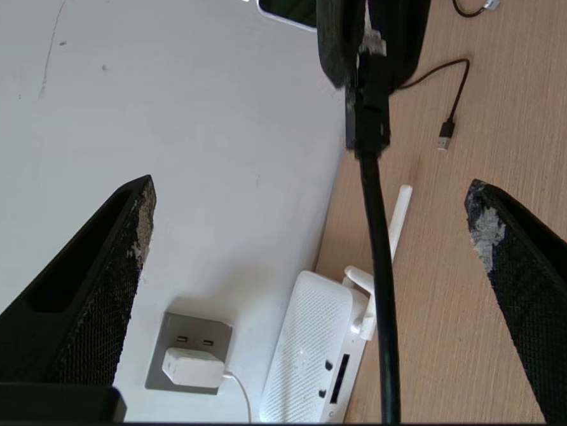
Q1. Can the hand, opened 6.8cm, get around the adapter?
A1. yes

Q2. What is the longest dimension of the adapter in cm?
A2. around 7.1cm

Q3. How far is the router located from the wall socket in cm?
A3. About 15.2cm.

